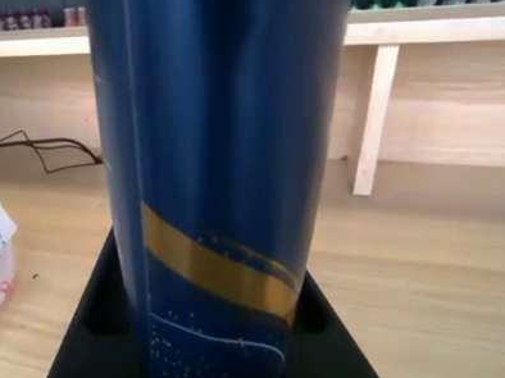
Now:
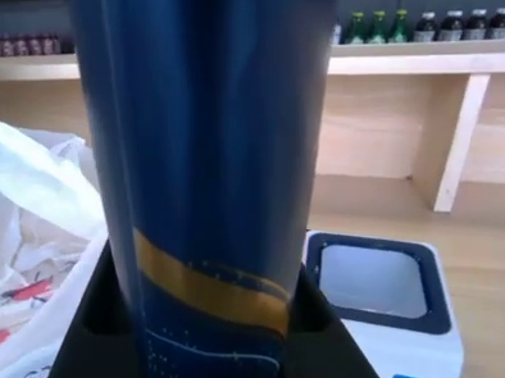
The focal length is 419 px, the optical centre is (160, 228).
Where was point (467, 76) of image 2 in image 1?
[376, 47]
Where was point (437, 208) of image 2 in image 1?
[356, 191]
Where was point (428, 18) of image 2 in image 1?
out of view
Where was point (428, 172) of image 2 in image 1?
[353, 152]
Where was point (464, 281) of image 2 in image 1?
[350, 272]
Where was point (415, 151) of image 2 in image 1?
[346, 129]
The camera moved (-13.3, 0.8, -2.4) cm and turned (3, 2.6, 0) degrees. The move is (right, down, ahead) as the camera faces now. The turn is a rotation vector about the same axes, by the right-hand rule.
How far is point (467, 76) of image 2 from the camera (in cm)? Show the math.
Same point in image 1: (376, 47)
Lens distortion: small
Without the rotation = (376, 47) rotated by (-3, -2.6, 0) degrees = (348, 76)
Parallax in x = 348 - 467 = -119 px
Pixels from centre = 348 - 160 = 188 px
Depth = (focal length * move right - pixels from centre * move ahead) / parallax = (419 * (-13.3) - 188 * (-2.4)) / (-119) = (-5572.7 - (-451.2)) / (-119) = -5121.5 / (-119) = 43.0 cm
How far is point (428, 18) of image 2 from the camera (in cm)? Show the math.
Same point in image 1: out of view, so can't triangulate
Depth by eye ≈ 158.2 cm
